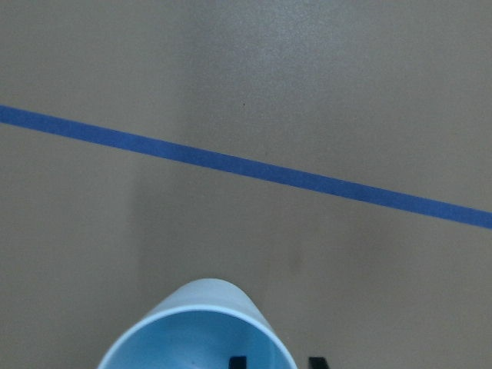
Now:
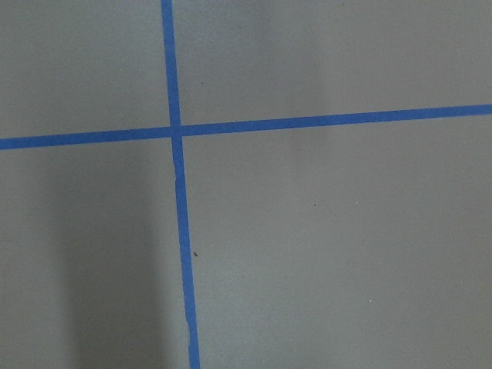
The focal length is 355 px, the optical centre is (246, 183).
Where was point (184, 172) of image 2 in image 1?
out of view
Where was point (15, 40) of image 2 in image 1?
[408, 55]
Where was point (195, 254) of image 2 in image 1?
out of view
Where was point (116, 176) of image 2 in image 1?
[486, 287]
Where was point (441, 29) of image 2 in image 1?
out of view
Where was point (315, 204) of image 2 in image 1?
out of view
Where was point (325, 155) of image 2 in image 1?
out of view
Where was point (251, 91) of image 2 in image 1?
out of view
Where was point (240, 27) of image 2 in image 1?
out of view
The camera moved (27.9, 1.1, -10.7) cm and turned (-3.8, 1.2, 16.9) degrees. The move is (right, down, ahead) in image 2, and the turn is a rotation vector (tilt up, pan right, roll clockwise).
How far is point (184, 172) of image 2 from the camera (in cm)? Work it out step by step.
Same point in image 1: out of view, so can't triangulate
Depth ~ 33.9 cm
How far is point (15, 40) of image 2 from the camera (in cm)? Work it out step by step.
Same point in image 1: (408, 55)
Lens distortion: small
With the camera's turn undone = (408, 55) rotated by (3.8, -1.2, -16.9) degrees = (356, -13)
Disparity in x = 356 - 15 = 341 px
Pixels from centre = 356 - 246 = 110 px
Depth = (focal length * move right - pixels from centre * move ahead) / disparity = (355 * 27.9 - 110 * (-10.7)) / 341 = (9904.5 - (-1177)) / 341 = 11081.5 / 341 = 32.5 cm
